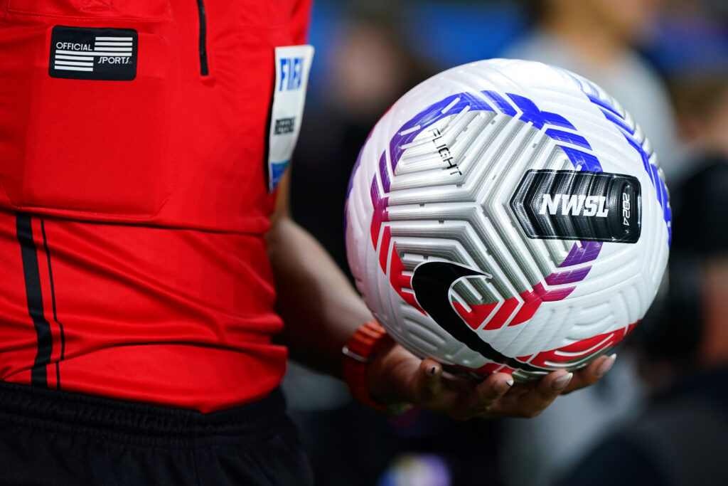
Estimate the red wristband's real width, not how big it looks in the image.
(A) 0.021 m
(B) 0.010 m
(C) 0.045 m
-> A
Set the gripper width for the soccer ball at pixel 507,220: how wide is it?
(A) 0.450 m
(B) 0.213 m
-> B
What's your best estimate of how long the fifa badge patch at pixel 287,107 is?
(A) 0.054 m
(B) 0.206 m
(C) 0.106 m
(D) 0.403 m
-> C
